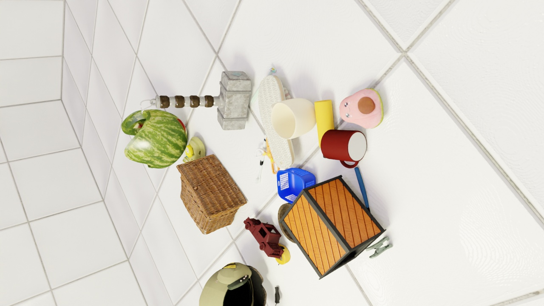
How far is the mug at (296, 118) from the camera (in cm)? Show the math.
Opposite edges: (271, 118), (315, 118)
Real size parallel to the image plane ≈ 11.6 cm
Size in the image = 315 - 271 = 44 px
Focal length ≈ 390 px
Distance = focal length * real size / size in the image = 390 * 11.6 / 44 = 102.8 cm
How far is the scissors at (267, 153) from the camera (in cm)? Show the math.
Opposite edges: (264, 138), (277, 171)
Real size parallel to the image plane ≈ 10.9 cm
Size in the image = sqrt((277 - 264)^2 + (171 - 138)^2) = 35 px
Distance = focal length * real size / size in the image = 390 * 10.9 / 35 = 121.5 cm
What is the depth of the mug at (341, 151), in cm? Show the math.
Opposite edges: (320, 148), (367, 148)
Real size parallel to the image plane ≈ 11.1 cm
Size in the image = 367 - 320 = 47 px
Distance = focal length * real size / size in the image = 390 * 11.1 / 47 = 92.1 cm
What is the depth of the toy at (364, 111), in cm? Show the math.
Opposite edges: (339, 108), (383, 108)
Real size parallel to the image plane ≈ 9.9 cm
Size in the image = 383 - 339 = 44 px
Distance = focal length * real size / size in the image = 390 * 9.9 / 44 = 87.8 cm
